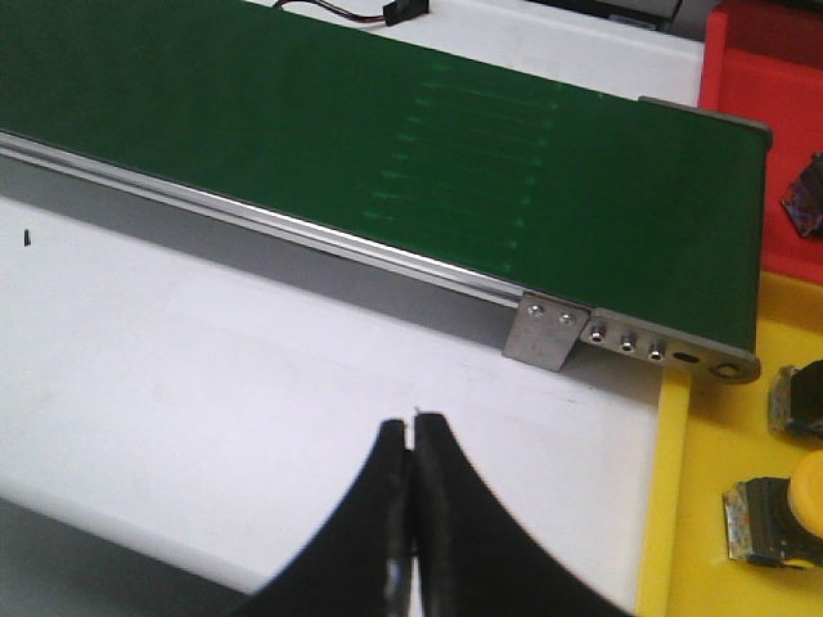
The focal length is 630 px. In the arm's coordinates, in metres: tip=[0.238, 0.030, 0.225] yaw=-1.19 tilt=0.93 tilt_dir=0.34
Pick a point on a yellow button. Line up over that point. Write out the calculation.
Yellow button: at (806, 478)
Going straight down, the gripper lands at: (401, 613)
Offset right in the image: about 0.163 m
Offset up in the image: about 0.039 m
Image right, in the arm's axes = (cos(yaw), sin(yaw)) = (cos(-1.19), sin(-1.19)) = (0.372, -0.928)
Image up, in the arm's axes = (-sin(yaw), cos(yaw)) = (0.928, 0.372)
Move = offset right * image right + offset up * image up = 0.163 * (0.372, -0.928) + 0.039 * (0.928, 0.372) = (0.097, -0.137) m
New position = tip + move = (0.238, 0.030) + (0.097, -0.137) = (0.335, -0.107) m
Distance to move = sqrt(0.097^2 + (-0.137)^2) = 0.168 m
Lined up before the move (within 0.02 m)? 0.168 >= 0.02, so no
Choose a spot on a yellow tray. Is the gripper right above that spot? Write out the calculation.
Yellow tray: at (715, 442)
Going straight down, the gripper lands at: (401, 613)
Offset right in the image: about 0.169 m
Offset up in the image: about 0.081 m
Image right, in the arm's axes = (cos(yaw), sin(yaw)) = (cos(-1.19), sin(-1.19)) = (0.372, -0.928)
Image up, in the arm's axes = (-sin(yaw), cos(yaw)) = (0.928, 0.372)
Move = offset right * image right + offset up * image up = 0.169 * (0.372, -0.928) + 0.081 * (0.928, 0.372) = (0.138, -0.127) m
New position = tip + move = (0.238, 0.030) + (0.138, -0.127) = (0.376, -0.097) m
Distance to move = sqrt(0.138^2 + (-0.127)^2) = 0.188 m
Lined up (within 0.02 m)? 0.188 >= 0.02, so no
